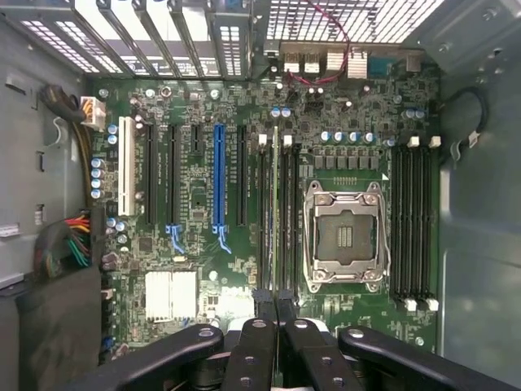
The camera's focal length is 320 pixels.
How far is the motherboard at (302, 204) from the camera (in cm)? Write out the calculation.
Physical span ≈ 31.5 cm
Opposite edges: (98, 203), (437, 205)
Span in pixels = √((437 - 98)² + (205 - 203)²) = 339 px
Depth = focal length · physical span / span in pixels = 320 · 31.5 / 339 = 29.7 cm
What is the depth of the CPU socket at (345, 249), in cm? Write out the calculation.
Physical span ≈ 8.4 cm
Opposite edges: (345, 192), (346, 283)
Span in pixels = √((346 - 345)² + (283 - 192)²) = 91 px
Depth = focal length · physical span / span in pixels = 320 · 8.4 / 91 = 29.5 cm
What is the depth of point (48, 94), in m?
0.226
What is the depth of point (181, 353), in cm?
8.8
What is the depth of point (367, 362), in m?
0.095
